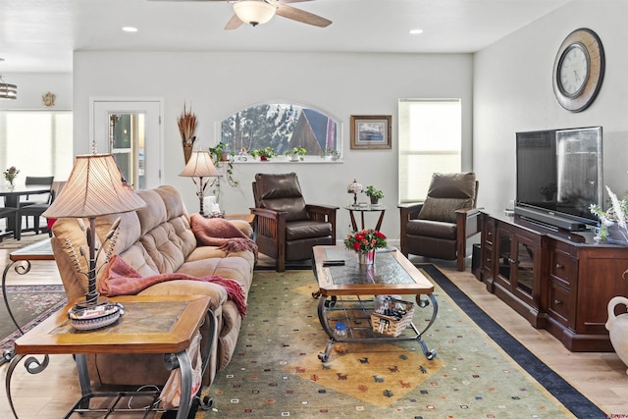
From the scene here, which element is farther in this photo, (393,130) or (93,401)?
(393,130)

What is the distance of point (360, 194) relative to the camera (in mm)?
6859

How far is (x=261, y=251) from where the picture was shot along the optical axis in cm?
582

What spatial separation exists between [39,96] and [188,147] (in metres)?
3.69

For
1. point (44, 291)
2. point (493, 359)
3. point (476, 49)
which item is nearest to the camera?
point (493, 359)

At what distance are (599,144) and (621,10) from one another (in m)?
1.08

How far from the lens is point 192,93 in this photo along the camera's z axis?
6660 millimetres

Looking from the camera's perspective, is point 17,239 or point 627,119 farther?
point 17,239

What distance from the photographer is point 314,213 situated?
612 cm

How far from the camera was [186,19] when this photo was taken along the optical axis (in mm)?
5074

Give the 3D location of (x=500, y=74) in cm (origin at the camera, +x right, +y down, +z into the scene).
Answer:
(213, -154, 589)

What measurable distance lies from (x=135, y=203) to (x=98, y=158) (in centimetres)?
24

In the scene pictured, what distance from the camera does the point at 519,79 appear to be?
540 cm

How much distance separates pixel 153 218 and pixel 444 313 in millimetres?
2327

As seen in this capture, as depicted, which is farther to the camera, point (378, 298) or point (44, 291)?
point (44, 291)

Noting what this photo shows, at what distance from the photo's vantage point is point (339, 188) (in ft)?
22.5

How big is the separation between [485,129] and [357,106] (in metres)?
1.63

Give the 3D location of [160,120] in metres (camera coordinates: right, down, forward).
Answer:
(-1.98, -1.15, 6.66)

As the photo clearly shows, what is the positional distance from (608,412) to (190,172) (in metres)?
3.90

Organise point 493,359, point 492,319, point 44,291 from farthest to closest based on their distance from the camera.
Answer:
point 44,291 → point 492,319 → point 493,359

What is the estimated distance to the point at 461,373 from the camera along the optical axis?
2949 millimetres

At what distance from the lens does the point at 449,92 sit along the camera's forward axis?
6.84 m

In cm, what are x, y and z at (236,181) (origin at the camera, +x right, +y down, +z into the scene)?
(-101, -37, 677)
